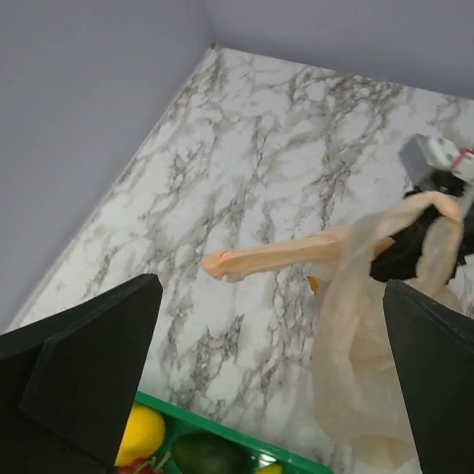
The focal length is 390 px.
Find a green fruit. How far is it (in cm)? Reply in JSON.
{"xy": [198, 453], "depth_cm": 45.0}
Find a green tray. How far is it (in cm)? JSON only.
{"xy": [181, 422], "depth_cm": 50.7}
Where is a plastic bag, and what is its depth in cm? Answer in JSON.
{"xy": [358, 402], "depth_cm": 30.6}
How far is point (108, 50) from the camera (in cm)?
62.0
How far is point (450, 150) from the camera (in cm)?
31.1
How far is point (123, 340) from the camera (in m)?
0.117
